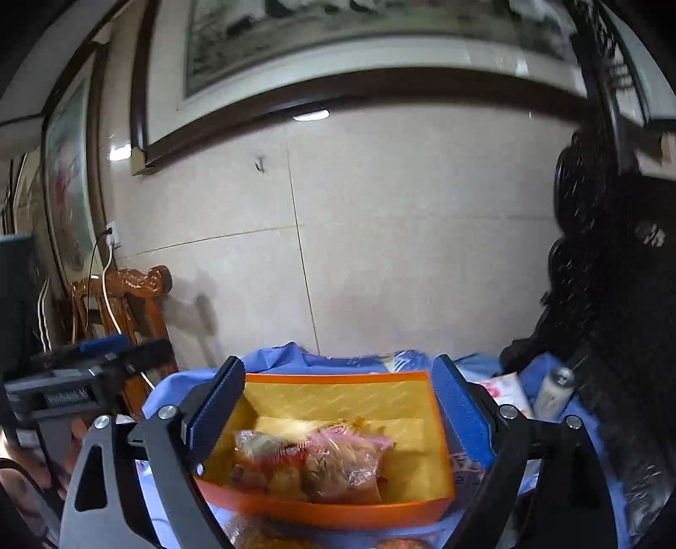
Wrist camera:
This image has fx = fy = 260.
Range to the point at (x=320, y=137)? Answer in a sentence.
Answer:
I'd say 0.396 meters.
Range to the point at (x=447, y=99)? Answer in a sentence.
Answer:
I'd say 0.324 meters.
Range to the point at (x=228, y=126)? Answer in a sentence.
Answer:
I'd say 0.391 meters.
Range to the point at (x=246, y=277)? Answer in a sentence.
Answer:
I'd say 0.534 meters.
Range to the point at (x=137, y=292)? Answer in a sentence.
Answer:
I'd say 0.443 meters.
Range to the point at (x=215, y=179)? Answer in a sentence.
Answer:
I'd say 0.463 meters.
